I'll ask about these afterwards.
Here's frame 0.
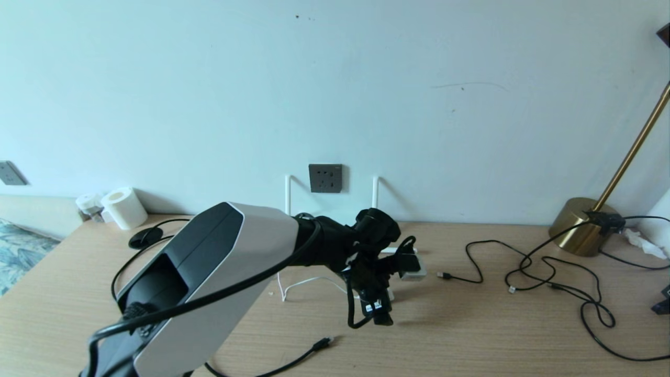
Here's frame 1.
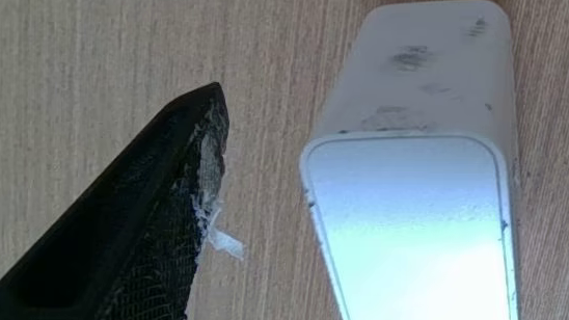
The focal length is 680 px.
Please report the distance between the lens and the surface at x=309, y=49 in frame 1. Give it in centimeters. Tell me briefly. Along the camera's viewing axis, the surface at x=309, y=49 in frame 1 is 17.5cm out.
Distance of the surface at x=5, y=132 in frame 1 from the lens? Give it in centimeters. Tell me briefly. Looking through the camera, the surface at x=5, y=132 in frame 1 is about 21.2cm away.
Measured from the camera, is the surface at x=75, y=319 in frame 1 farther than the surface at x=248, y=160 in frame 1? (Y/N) N
